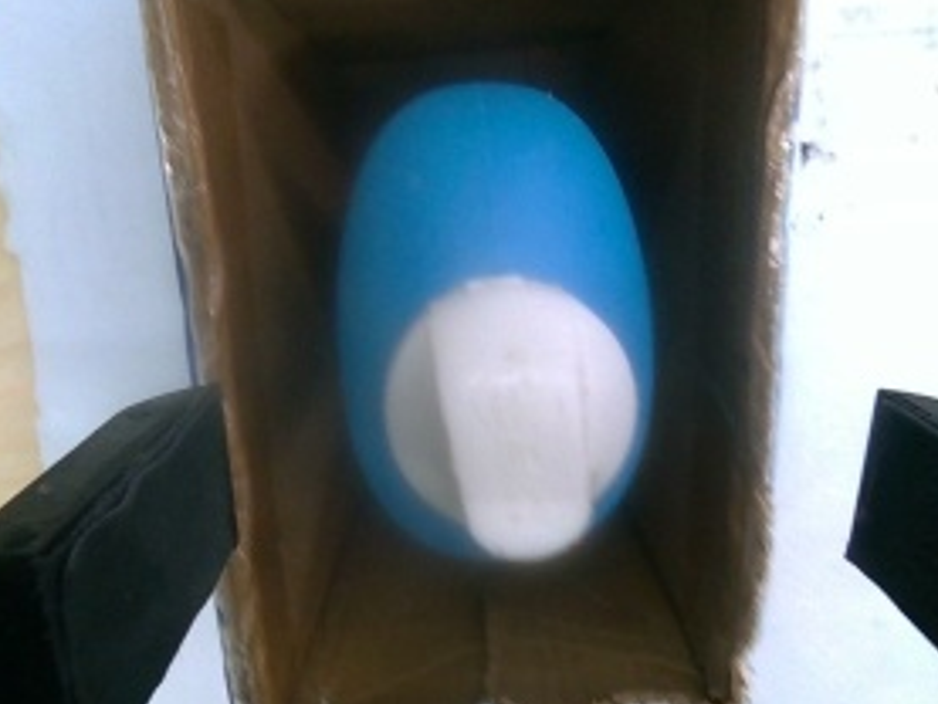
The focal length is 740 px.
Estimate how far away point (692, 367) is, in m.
0.146
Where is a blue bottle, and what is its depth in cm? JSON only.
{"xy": [496, 309], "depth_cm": 9.1}
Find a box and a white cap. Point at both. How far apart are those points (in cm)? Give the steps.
Box: pixel (391, 641), depth ≈ 16.3 cm
White cap: pixel (509, 377), depth ≈ 8.8 cm
Difference in the image plane ≈ 6.3 cm
Depth difference = 16.3 − 8.8 = 7.5 cm
Total distance = √(difference in the image plane² + depth difference²) = √(6.3² + 7.5²) = 9.8 cm
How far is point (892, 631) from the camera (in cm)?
31.2
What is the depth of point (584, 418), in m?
0.090
